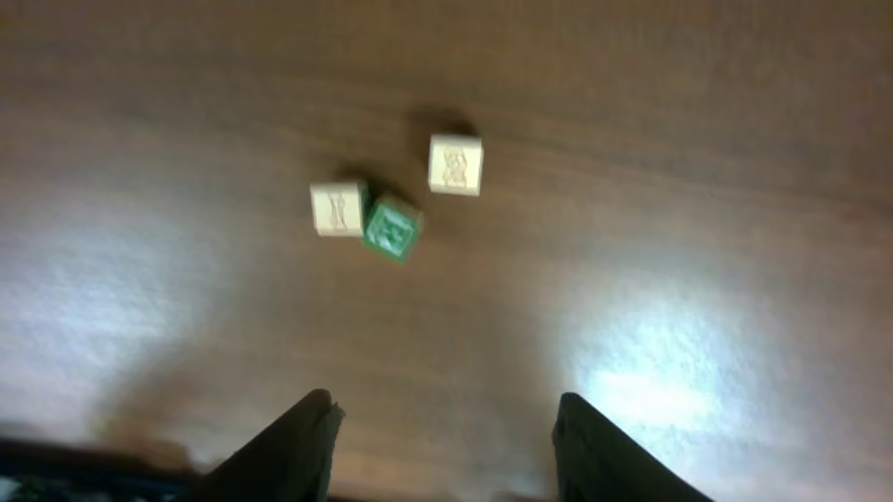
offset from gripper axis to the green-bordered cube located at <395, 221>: Left 1.2 inches / down 1.2 inches.
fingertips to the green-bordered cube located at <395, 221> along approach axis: 7.7 inches.
